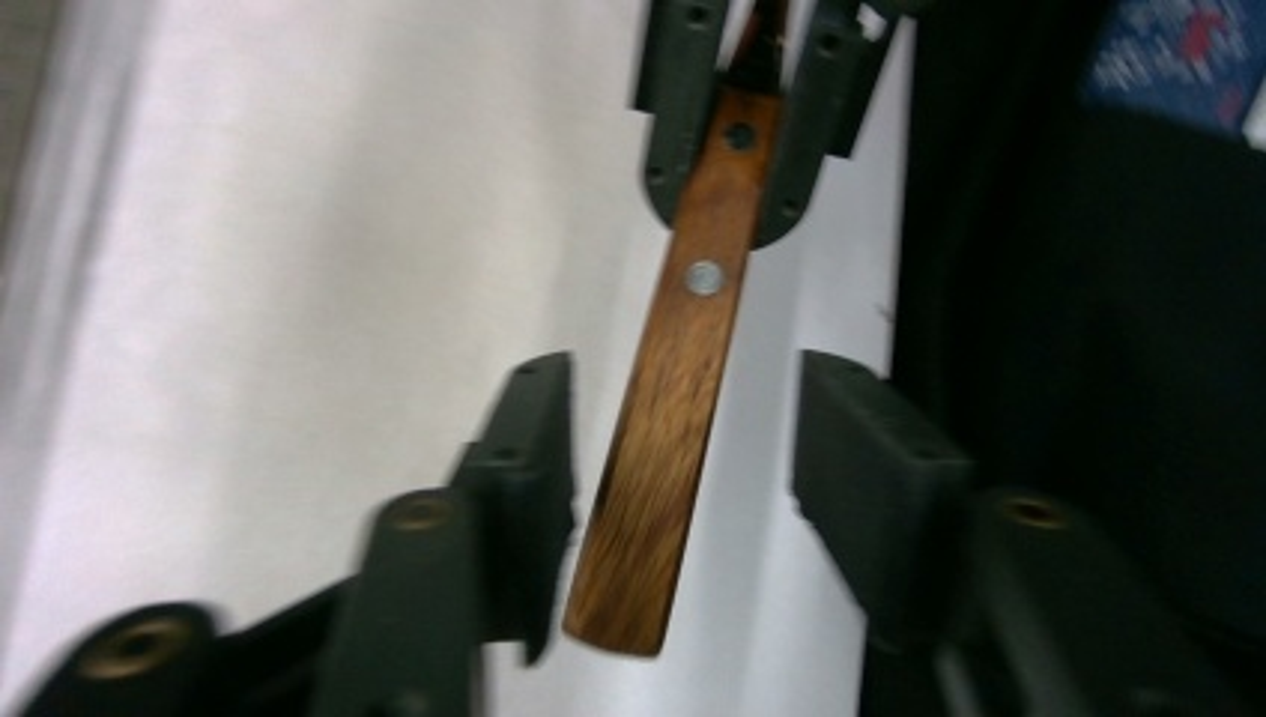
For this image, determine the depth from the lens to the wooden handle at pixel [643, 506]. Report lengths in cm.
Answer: About 10.1 cm.
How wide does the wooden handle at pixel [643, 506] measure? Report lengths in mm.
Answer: About 14 mm.
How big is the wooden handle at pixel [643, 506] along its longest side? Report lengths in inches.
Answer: About 3.8 in.
